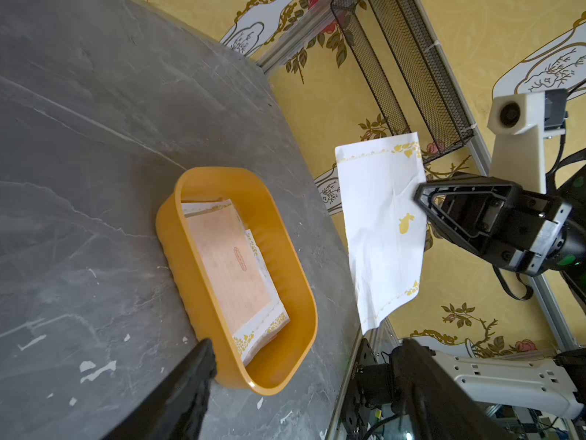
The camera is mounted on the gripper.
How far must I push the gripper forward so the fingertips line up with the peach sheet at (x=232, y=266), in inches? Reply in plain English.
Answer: The remaining forward travel before the fingers are even with the peach sheet at (x=232, y=266) is 7.7 inches.
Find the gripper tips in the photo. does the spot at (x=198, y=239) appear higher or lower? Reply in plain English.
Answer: In the photo, the spot at (x=198, y=239) appears higher than the gripper tips.
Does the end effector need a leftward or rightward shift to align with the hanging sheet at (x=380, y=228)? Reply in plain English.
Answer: To line up with the hanging sheet at (x=380, y=228), the gripper must shift right.
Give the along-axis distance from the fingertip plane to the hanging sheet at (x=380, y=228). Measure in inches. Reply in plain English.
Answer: In the gripper's forward direction, the gap from the tips to the hanging sheet at (x=380, y=228) measures 4.2 inches.
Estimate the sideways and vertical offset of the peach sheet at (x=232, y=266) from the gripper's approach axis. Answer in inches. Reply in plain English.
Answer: The sideways and vertical offset from the gripper's axis to the peach sheet at (x=232, y=266) is 3.7 inches left and 4.5 inches down.
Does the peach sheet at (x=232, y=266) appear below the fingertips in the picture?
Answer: No.
